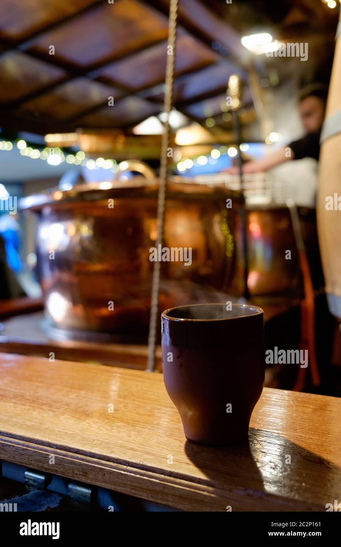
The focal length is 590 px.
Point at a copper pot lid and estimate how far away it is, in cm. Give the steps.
Position in the image: (121, 191)
Opposite edges: (21, 200), (224, 185)
Size in pixels = √((224 - 21)² + (200 - 185)²) = 204 px
Real size ≈ 68.3 cm
Depth = focal length · real size / size in pixels = 590 · 68.3 / 204 = 197.5 cm
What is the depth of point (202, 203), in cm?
204.4
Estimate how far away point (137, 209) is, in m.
1.984
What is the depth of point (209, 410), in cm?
103.1
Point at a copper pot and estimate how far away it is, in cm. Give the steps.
Position in the image: (121, 247)
Opposite edges: (39, 270), (225, 224)
Size in pixels = √((225 - 39)² + (270 - 224)²) = 192 px
Real size ≈ 65.5 cm
Depth = focal length · real size / size in pixels = 590 · 65.5 / 192 = 201.3 cm
